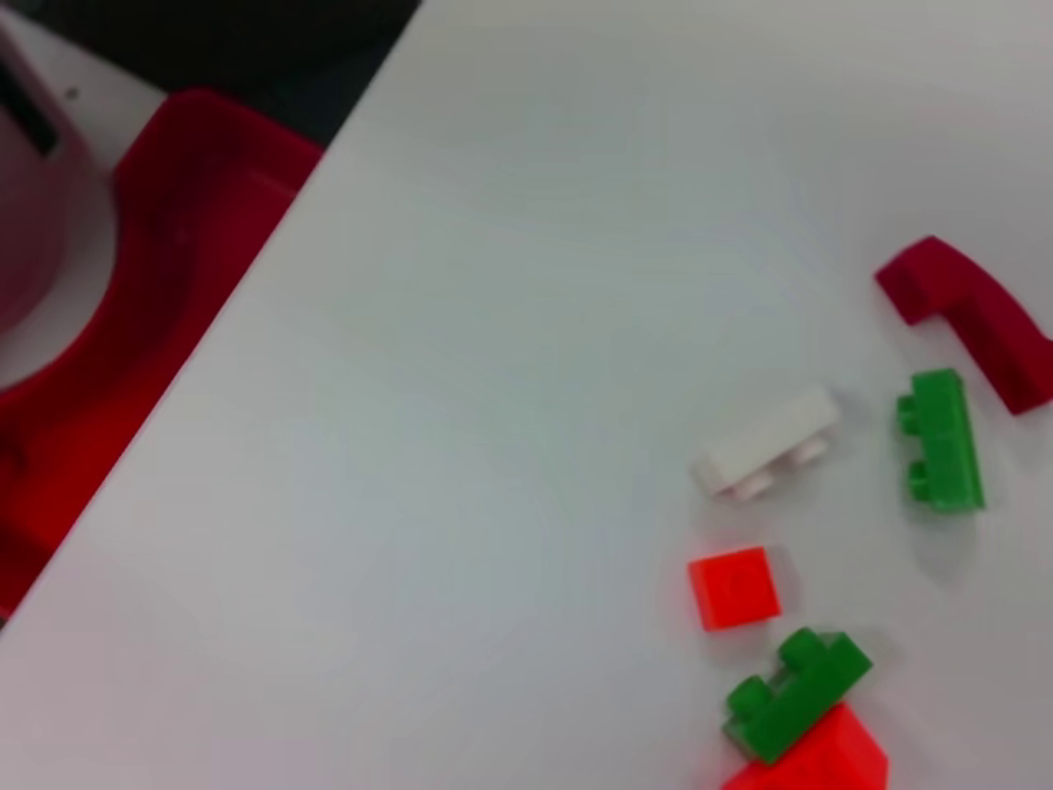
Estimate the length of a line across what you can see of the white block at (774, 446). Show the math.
True size ≈ 3.5 cm
Opposite edges: (704, 488), (839, 409)
Size in the image = √((839 - 704)² + (488 - 409)²) = 156 px
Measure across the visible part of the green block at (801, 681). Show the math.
True size ≈ 3.2 cm
Opposite edges: (737, 743), (847, 637)
Size in the image = √((847 - 737)² + (743 - 637)²) = 153 px
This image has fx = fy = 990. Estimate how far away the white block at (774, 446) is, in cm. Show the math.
Depth = focal length · true size / size in the image = 990 · 3.5 / 156 = 22.2 cm
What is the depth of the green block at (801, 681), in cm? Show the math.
Depth = focal length · true size / size in the image = 990 · 3.2 / 153 = 20.7 cm
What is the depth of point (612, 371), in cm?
23.9
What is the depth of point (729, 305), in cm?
24.5
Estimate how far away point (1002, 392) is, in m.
0.24
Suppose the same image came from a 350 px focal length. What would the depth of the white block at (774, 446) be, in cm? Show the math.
Depth = focal length · true size / size in the image = 350 · 3.5 / 156 = 7.9 cm
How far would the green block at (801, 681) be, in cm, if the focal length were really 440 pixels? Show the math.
Depth = focal length · true size / size in the image = 440 · 3.2 / 153 = 9.2 cm
